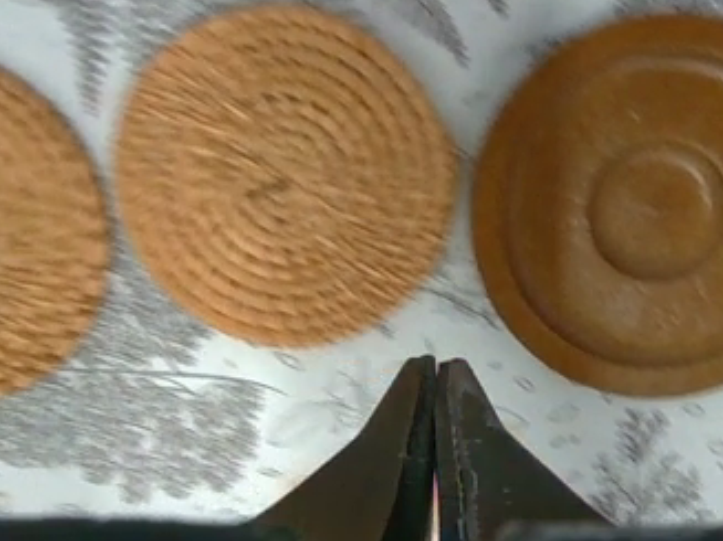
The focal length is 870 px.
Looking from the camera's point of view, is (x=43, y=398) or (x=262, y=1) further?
(x=43, y=398)

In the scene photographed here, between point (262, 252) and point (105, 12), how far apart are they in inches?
3.23

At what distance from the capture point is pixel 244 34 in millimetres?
244

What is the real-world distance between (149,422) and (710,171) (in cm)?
18.5

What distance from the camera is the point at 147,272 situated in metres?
0.267

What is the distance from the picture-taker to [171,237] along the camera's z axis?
0.847 feet

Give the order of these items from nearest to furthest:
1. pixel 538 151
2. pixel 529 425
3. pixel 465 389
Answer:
1. pixel 465 389
2. pixel 538 151
3. pixel 529 425

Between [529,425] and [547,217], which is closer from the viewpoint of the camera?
[547,217]

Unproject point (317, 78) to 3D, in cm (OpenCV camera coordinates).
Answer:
(-1.2, -5.4, 24.4)

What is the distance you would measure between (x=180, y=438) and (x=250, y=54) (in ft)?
0.394

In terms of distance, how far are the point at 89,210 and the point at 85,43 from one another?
48 mm

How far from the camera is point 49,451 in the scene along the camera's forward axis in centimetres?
28.2

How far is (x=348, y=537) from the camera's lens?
2.95 inches

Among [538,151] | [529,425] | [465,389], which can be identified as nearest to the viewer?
[465,389]

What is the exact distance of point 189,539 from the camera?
3.5 cm

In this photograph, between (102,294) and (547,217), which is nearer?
(547,217)

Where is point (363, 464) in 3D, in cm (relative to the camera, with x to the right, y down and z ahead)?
(0.0, 2.1, 9.6)

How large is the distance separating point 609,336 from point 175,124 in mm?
138

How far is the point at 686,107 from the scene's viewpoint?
232mm

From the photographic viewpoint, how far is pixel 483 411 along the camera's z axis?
115 millimetres

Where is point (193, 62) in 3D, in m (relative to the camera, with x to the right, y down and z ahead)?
(-0.047, -0.058, 0.248)

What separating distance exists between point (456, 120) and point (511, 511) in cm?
18.1

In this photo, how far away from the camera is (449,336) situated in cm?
26.1
